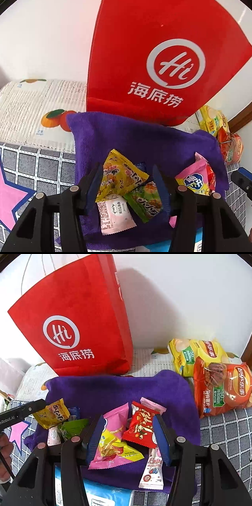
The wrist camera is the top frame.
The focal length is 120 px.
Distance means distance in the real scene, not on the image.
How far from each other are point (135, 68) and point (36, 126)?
0.21 m

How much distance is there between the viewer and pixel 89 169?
0.16 m

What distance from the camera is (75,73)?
0.865ft

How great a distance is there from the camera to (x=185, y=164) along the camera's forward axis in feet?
0.77

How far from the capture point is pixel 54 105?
0.23 m

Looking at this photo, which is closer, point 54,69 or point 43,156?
point 43,156

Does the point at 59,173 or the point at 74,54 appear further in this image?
the point at 74,54

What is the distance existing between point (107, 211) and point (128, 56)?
0.21 metres

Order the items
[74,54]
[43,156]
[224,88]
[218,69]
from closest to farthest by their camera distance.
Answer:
[218,69], [43,156], [74,54], [224,88]

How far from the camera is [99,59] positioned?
137 mm

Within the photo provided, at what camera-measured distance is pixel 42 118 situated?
0.669ft

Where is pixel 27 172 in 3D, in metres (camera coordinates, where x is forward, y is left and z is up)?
(0.142, 0.164, -0.073)

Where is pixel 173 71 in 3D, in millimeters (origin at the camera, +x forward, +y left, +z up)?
(148, -65, 76)

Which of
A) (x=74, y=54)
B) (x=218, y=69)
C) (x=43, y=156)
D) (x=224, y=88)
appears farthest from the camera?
(x=224, y=88)

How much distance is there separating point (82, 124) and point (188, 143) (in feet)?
0.74

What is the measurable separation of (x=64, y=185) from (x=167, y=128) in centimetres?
21.4

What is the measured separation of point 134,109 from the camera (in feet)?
0.74

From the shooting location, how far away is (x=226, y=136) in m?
0.27

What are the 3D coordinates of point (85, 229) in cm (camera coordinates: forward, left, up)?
(10.4, 5.2, -12.7)

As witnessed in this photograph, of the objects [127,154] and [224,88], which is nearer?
[127,154]

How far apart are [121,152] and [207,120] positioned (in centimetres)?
28.3

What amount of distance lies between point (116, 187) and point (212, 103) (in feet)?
1.47

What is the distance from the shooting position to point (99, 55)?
0.13 m
